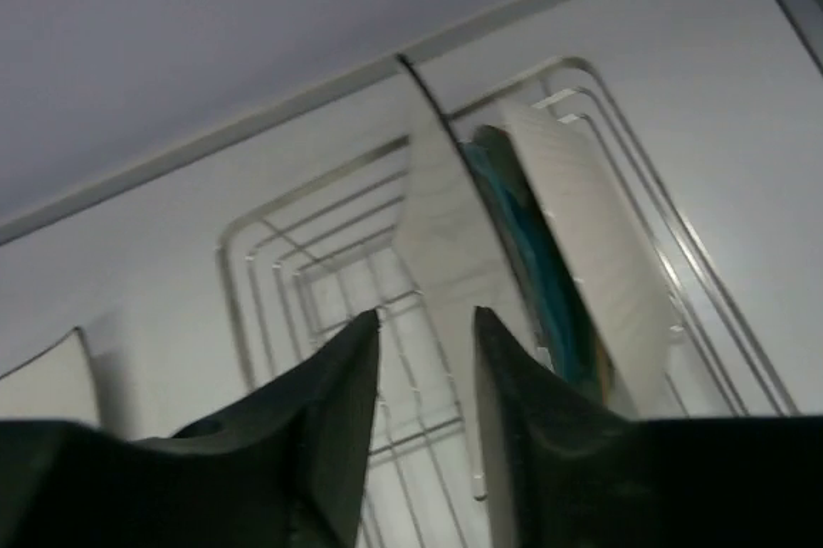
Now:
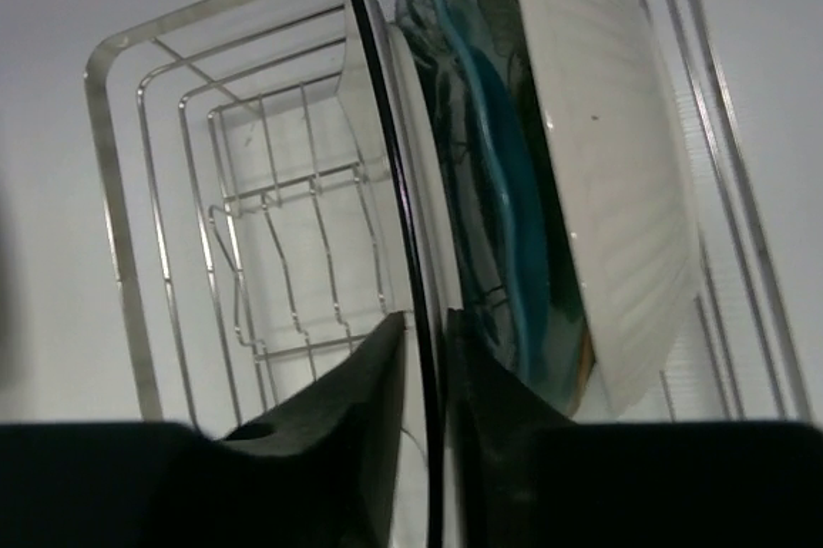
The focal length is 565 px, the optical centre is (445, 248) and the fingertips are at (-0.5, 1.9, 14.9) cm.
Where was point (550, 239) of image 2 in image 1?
[564, 291]
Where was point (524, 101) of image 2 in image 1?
[530, 208]
